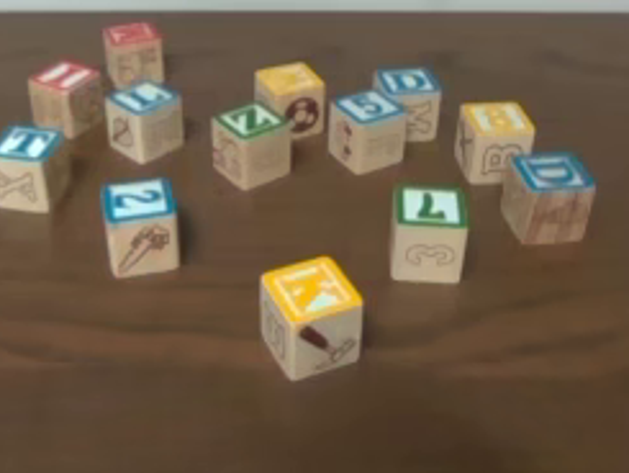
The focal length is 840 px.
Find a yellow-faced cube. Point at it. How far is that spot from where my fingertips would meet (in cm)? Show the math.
Where the fingertips would meet: pixel (244, 470), depth ≈ 9.5 cm
Yellow-faced cube: pixel (309, 294), depth ≈ 30.9 cm
Forward = object depth - fingertip depth = 30.9 - 9.5 = 21.4 cm
Right of the fingertips ≈ 2.3 cm
Down from the fingertips ≈ 1.3 cm
Straight-line distance = sqrt(forward^2 + right^2 + down^2) = sqrt(21.4^2 + 2.3^2 + 1.3^2) = 21.6 cm
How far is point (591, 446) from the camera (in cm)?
28.6
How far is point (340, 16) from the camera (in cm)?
60.3
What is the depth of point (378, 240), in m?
0.384
